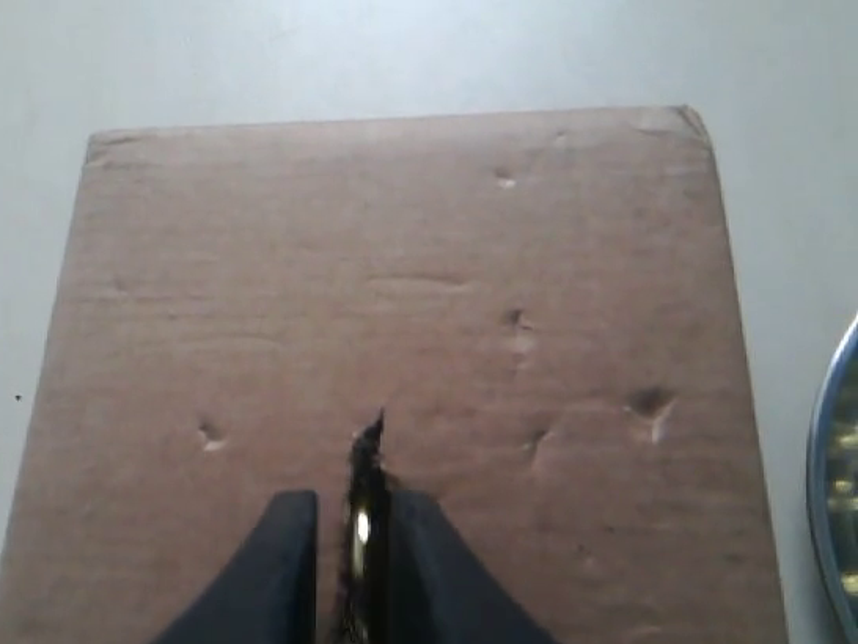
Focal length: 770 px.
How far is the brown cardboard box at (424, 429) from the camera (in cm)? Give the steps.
Actual size ≈ 13.0 cm
Edges: (29, 426), (754, 432)
Size in pixels = √((754 − 29)² + (432 − 426)²) = 725 px
Depth = focal length × actual size / size in pixels = 770 × 13.0 / 725 = 13.8 cm
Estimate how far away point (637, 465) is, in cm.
13.0
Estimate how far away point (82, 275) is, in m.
0.161
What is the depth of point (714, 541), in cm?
12.4
